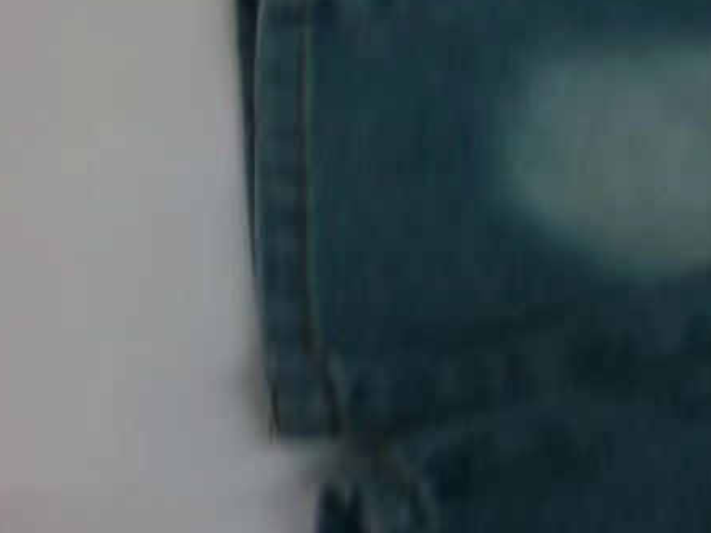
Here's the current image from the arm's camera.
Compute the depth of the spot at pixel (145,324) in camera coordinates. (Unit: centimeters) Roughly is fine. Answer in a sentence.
From where the picture was taken, the spot at pixel (145,324) is about 30 centimeters away.
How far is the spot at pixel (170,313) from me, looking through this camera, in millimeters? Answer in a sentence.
The depth of the spot at pixel (170,313) is 300 millimeters.
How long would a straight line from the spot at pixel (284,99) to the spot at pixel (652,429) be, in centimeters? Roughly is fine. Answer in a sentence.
A straight line from the spot at pixel (284,99) to the spot at pixel (652,429) would be 17 centimeters long.
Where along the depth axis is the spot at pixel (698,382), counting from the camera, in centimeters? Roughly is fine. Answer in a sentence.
From where the picture was taken, the spot at pixel (698,382) is about 26 centimeters away.
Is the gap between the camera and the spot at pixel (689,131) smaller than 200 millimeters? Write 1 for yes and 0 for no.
0
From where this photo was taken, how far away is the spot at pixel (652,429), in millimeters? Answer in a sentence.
The z-distance from the camera to the spot at pixel (652,429) is 256 millimeters.
